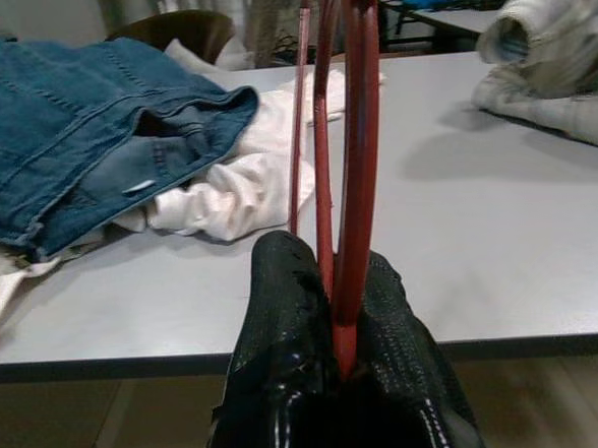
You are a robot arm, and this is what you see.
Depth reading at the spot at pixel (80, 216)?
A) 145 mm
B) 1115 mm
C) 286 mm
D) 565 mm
C
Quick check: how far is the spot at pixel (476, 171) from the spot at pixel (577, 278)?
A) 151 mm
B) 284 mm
A
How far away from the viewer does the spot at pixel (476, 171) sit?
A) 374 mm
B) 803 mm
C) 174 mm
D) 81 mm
A
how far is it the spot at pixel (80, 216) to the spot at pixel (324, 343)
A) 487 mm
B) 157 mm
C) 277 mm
C
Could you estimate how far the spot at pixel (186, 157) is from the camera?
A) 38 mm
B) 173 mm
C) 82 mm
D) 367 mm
D
